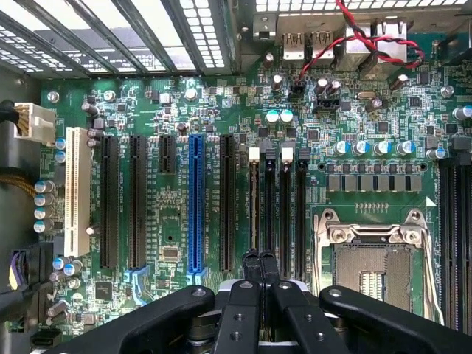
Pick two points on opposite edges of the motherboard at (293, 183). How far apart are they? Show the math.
Actual size ≈ 27.0 cm
Opposite edges: (40, 195), (449, 177)
Size in the image = √((449 − 40)² + (195 − 177)²) = 409 px
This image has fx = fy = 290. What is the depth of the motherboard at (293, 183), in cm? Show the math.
Depth = focal length × actual size ÷ size in the image = 290 × 27.0 ÷ 409 = 19.1 cm
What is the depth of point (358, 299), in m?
0.098
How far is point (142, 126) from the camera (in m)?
0.202
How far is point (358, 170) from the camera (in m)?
0.191
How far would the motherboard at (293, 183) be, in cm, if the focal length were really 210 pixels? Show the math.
Depth = focal length × actual size ÷ size in the image = 210 × 27.0 ÷ 409 = 13.9 cm
